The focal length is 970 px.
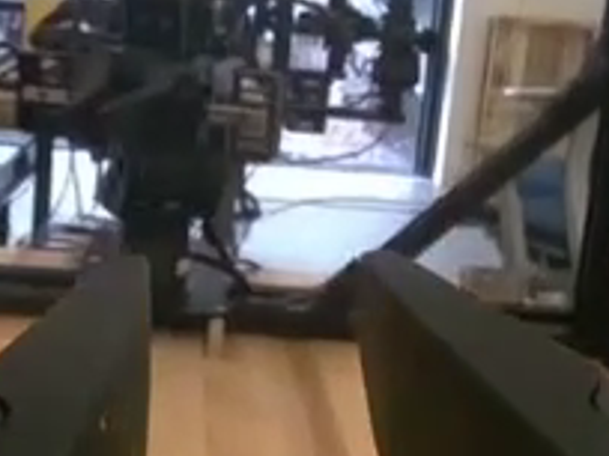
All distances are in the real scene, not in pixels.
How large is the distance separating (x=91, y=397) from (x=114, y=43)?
585 mm

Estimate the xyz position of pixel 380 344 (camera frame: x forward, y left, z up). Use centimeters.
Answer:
(10.1, -0.7, -1.2)

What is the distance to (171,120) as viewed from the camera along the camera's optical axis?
0.600m

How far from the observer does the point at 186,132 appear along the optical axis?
611 millimetres

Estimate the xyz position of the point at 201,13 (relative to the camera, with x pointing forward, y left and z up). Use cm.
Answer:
(63.9, 7.0, 14.5)

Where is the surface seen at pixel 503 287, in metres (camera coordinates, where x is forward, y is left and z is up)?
(0.916, -0.175, -0.052)

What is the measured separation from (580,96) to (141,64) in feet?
1.176

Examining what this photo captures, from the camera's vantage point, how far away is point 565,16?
183.96 inches

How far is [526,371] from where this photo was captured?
0.261 ft

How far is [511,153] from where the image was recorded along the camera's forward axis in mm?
778

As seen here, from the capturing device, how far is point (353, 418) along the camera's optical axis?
0.659 m

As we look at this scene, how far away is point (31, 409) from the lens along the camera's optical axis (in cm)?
6.8

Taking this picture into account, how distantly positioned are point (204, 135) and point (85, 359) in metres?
0.554

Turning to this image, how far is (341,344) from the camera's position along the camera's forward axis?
787 millimetres

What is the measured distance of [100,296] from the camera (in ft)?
0.297
